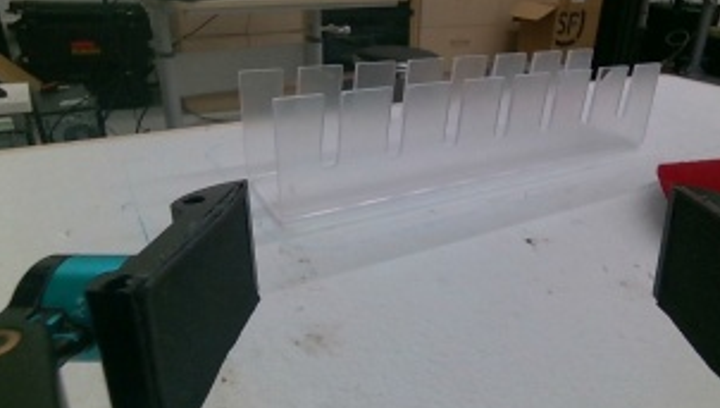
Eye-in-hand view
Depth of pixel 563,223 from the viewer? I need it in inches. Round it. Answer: Roughly 11 in from the viewpoint.
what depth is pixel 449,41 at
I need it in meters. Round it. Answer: The depth is 3.04 m.
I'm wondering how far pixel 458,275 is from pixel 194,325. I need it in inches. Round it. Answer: ~7 in
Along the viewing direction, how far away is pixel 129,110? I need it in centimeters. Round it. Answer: Pixel 129,110 sits about 262 cm away.
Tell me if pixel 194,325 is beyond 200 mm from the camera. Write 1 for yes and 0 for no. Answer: 0
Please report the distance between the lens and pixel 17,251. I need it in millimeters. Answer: It's roughly 261 mm from the lens.
